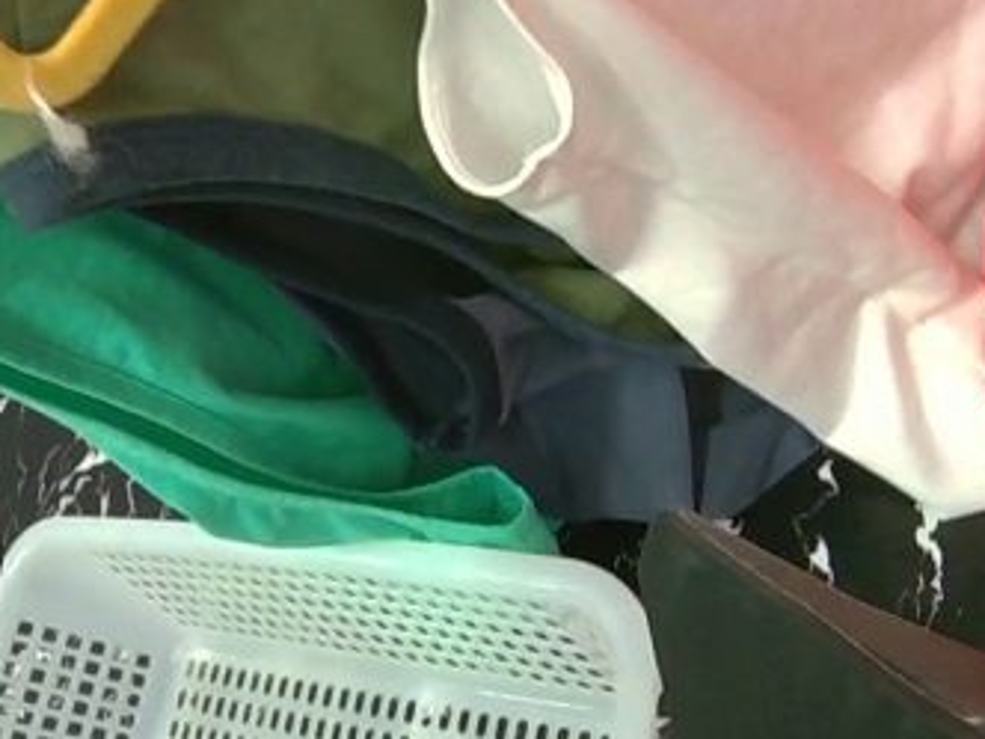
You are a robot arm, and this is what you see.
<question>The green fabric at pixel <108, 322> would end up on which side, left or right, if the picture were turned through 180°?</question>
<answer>right</answer>
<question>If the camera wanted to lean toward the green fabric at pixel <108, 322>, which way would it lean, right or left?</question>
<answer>left</answer>
